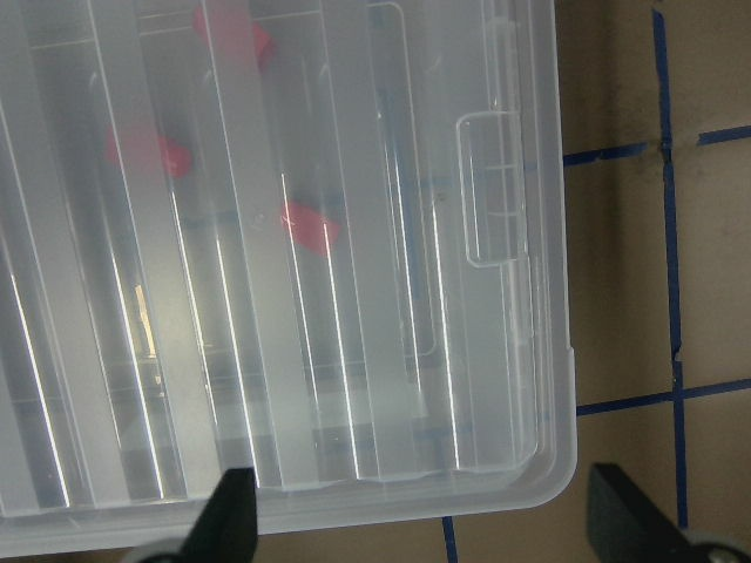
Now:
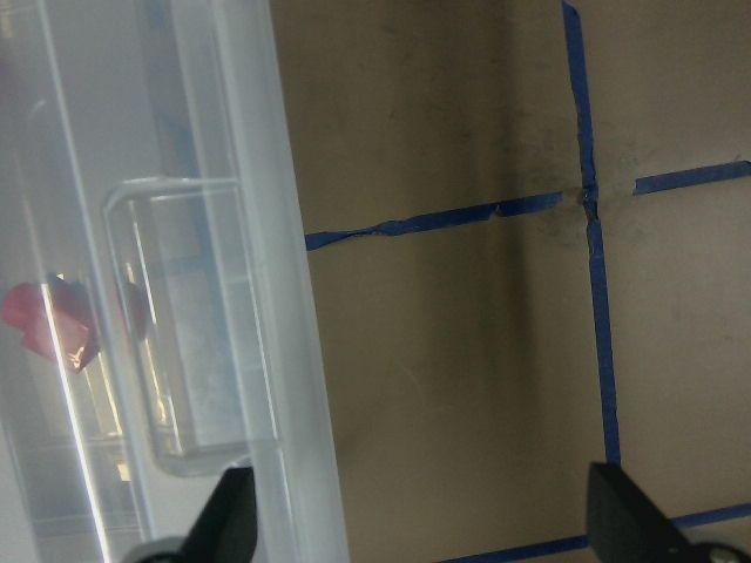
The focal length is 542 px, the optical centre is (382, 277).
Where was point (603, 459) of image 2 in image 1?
[668, 337]
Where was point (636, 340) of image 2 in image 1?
[695, 250]
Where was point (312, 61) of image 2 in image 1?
hidden
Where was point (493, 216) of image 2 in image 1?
[598, 159]
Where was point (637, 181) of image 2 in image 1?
[700, 135]
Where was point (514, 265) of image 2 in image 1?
[611, 194]
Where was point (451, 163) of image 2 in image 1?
[570, 121]
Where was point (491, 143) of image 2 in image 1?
[598, 107]
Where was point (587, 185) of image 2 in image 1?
[664, 138]
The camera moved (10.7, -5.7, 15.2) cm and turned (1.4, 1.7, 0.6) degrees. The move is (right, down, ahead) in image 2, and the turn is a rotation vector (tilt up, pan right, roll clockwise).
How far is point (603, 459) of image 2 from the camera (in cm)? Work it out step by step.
Same point in image 1: (668, 337)
Lens distortion: small
Without the rotation = (668, 337) rotated by (-1.4, -1.7, -0.6) degrees = (649, 347)
Shift in y = 347 - 459 = -112 px
Pixels from centre = 347 - 277 = 70 px
Depth = (focal length * move down - pixels from centre * move ahead) / shift = (542 * (-5.7) - 70 * 15.2) / (-112) = (-3089.4 - 1064) / (-112) = -4153.4 / (-112) = 37.1 cm
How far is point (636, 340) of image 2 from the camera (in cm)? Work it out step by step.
Same point in image 1: (695, 250)
Lens distortion: small
Without the rotation = (695, 250) rotated by (-1.4, -1.7, -0.6) degrees = (673, 260)
Shift in y = 260 - 340 = -80 px
Pixels from centre = 260 - 277 = -17 px
Depth = (focal length * move down - pixels from centre * move ahead) / shift = (542 * (-5.7) - (-17) * 15.2) / (-80) = (-3089.4 - (-258.4)) / (-80) = -2831 / (-80) = 35.4 cm
